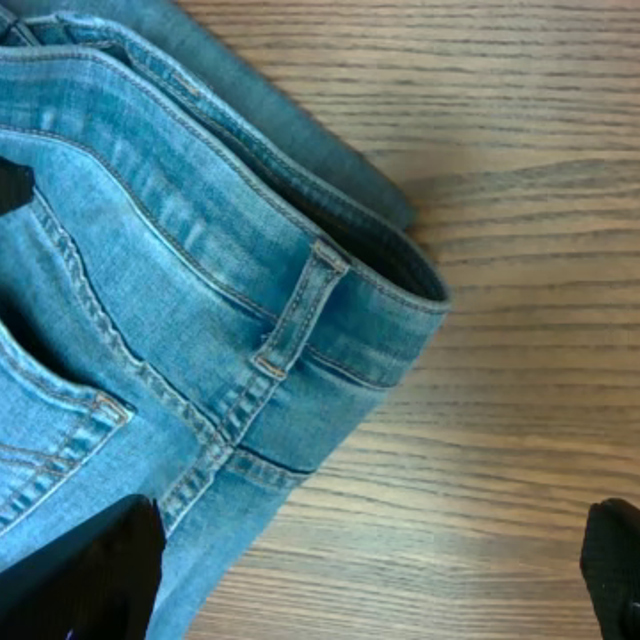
Input: In which direction and by how much should the end effector translate sideways to align with the jeans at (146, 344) (cm)? Leave out the unit. Positive means right.
Output: -10
Input: How far ahead along the tool axis is the jeans from the TCP (cm)? Leave out the unit.
Output: 15
